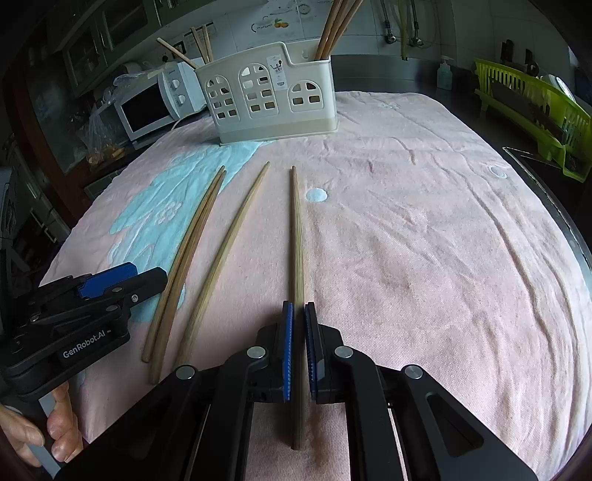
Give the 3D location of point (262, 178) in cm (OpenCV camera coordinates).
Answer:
(-3.5, -7.9, 23.3)

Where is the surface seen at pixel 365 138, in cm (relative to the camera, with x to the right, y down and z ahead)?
(9.0, -14.5, 25.6)

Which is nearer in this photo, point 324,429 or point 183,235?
point 324,429

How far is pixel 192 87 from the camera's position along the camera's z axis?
2.135 feet

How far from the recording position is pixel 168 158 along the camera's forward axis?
0.370 m

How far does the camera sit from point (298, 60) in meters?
0.246

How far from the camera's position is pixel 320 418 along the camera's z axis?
0.290ft

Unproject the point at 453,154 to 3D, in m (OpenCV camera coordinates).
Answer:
(0.193, -0.119, 0.210)

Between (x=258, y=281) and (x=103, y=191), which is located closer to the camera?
(x=258, y=281)

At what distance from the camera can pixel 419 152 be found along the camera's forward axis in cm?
21.9

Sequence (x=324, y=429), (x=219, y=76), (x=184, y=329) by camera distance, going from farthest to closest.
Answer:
(x=219, y=76) → (x=184, y=329) → (x=324, y=429)

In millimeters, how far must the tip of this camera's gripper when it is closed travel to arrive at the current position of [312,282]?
24

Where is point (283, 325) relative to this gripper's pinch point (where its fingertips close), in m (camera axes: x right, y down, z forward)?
(-0.006, -0.004, -0.032)

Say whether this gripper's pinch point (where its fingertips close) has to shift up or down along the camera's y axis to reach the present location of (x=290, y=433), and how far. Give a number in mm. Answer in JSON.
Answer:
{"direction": "down", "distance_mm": 53}

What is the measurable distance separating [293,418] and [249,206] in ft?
0.568

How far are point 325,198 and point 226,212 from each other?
0.301 ft

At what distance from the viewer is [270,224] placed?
0.600 ft

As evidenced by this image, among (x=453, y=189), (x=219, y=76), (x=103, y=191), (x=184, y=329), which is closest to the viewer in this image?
(x=184, y=329)

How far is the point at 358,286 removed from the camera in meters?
0.134

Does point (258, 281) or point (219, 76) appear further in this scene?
point (219, 76)

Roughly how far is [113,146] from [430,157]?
53.05 inches

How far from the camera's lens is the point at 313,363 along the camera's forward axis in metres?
0.073

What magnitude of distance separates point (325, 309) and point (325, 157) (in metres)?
0.175

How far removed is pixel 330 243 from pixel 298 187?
0.078 meters

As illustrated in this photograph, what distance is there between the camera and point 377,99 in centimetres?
39.9

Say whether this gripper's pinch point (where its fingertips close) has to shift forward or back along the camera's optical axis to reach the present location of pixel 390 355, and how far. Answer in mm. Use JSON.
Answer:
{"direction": "back", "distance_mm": 27}

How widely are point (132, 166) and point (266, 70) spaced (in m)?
0.420
